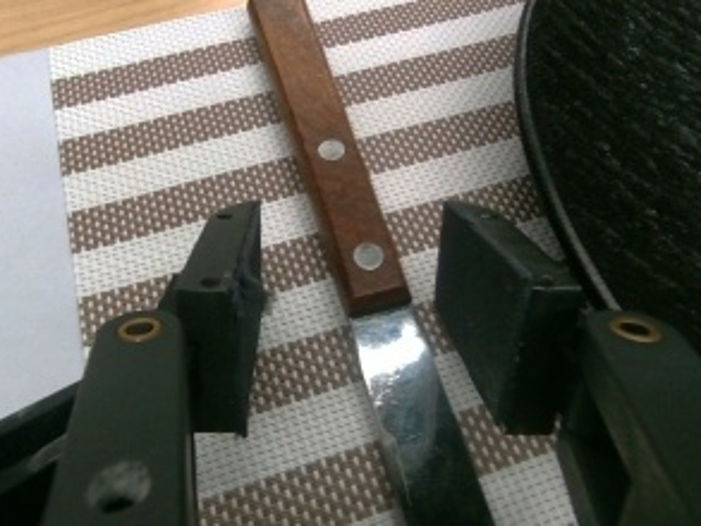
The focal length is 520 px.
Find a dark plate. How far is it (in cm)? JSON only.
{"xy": [678, 132], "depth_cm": 11.4}
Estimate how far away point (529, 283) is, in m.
0.068
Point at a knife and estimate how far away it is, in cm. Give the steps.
Pixel: (336, 197)
Edges: (333, 272), (396, 249)
Size in pixels = √((396 - 333)² + (272 - 249)²) = 67 px
Actual size ≈ 1.4 cm
Distance from the camera = focal length × actual size / size in pixels = 520 × 1.4 / 67 = 10.9 cm
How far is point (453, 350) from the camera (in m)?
0.104
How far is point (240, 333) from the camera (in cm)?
7.5
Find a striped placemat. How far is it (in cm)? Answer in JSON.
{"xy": [151, 132], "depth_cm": 13.3}
